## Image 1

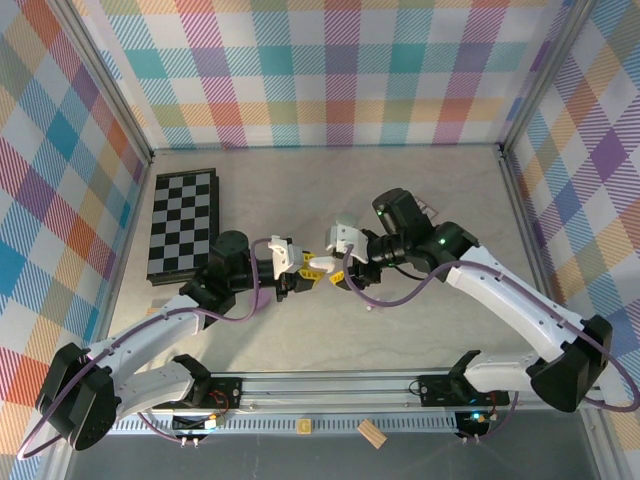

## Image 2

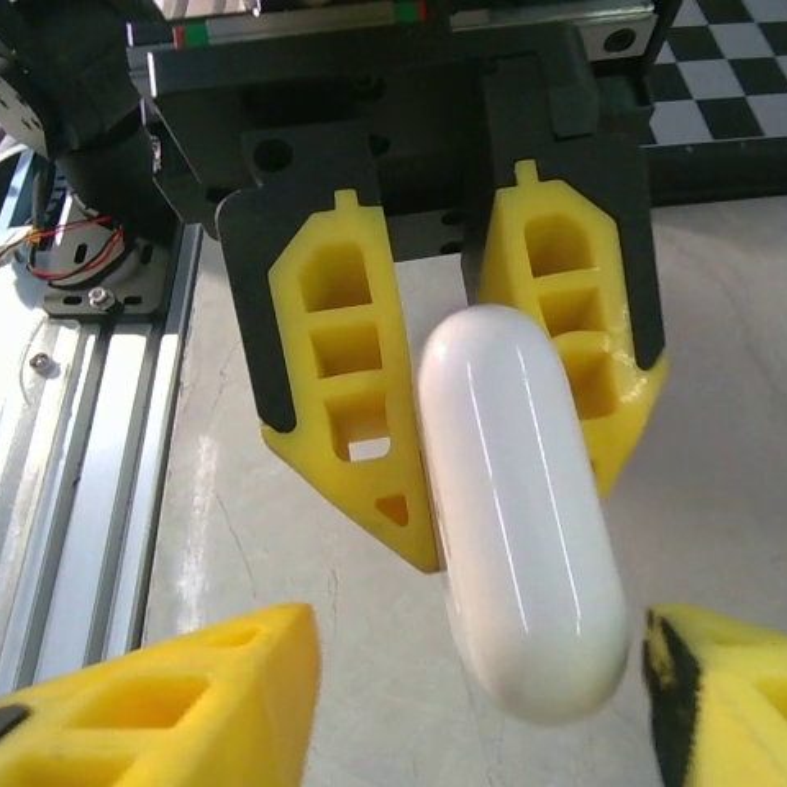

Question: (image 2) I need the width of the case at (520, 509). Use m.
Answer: 0.022

